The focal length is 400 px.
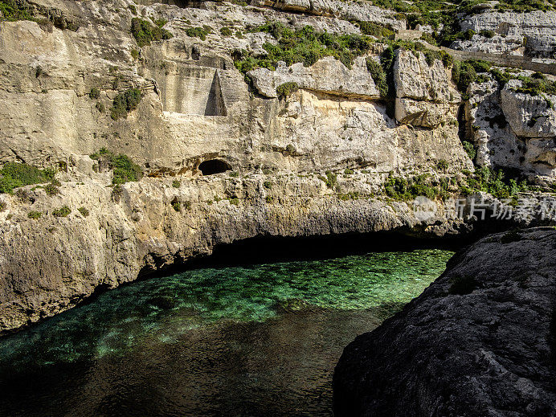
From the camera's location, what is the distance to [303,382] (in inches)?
418

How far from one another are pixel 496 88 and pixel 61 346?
29.3 meters

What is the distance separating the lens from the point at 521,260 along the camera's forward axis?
28.2ft

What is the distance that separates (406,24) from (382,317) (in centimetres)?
2498

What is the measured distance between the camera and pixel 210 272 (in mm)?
19843

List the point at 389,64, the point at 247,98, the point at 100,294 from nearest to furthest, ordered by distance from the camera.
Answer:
the point at 100,294, the point at 247,98, the point at 389,64

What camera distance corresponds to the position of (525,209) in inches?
996

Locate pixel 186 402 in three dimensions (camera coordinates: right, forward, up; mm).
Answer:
(-2278, 9933, -4790)

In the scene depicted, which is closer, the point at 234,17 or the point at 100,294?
the point at 100,294

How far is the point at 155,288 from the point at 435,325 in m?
12.9

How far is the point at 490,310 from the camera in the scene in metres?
7.26

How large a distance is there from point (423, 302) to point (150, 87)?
14.6 metres

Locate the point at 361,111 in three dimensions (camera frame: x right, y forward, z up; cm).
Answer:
(490, 2388, 573)

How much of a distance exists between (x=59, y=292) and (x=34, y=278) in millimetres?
1005

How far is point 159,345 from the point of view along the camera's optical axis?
12.7 m

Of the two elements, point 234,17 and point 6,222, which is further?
point 234,17

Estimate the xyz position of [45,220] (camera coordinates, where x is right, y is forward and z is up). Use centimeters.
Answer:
(-796, 1364, -41)

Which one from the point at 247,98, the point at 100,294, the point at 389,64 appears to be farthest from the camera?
the point at 389,64

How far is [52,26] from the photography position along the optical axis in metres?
16.0

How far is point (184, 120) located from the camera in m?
18.9

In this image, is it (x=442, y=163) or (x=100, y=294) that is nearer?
(x=100, y=294)

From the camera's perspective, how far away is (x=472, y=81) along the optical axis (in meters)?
27.7

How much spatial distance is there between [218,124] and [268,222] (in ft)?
17.8
